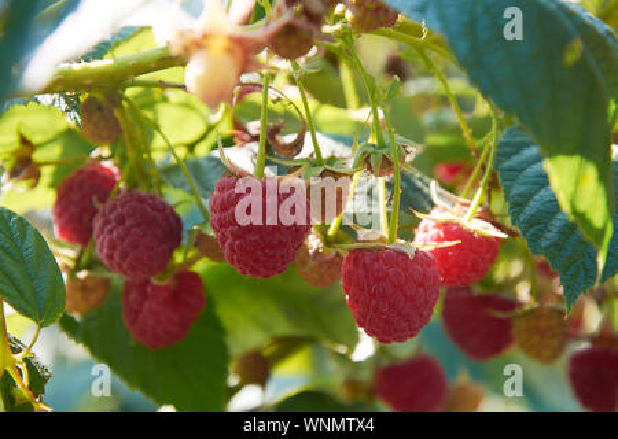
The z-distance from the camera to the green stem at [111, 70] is 25.5 cm.
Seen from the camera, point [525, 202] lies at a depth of 26.8 cm.
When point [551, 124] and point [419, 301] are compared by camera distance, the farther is point [419, 301].
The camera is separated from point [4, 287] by 26.2 cm.
